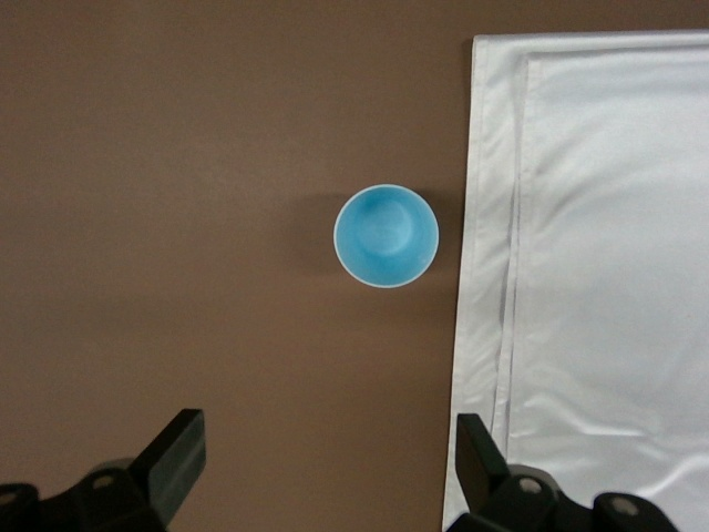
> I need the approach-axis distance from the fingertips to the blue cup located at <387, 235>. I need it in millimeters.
238 mm in the pointing direction.
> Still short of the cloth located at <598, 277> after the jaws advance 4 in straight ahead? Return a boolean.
true
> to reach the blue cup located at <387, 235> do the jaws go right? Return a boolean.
true
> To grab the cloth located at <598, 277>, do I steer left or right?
Right!
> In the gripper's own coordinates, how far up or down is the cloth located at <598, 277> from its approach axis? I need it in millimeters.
Go 36 mm up.
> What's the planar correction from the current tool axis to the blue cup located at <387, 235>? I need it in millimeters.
Move 37 mm right and 74 mm up.
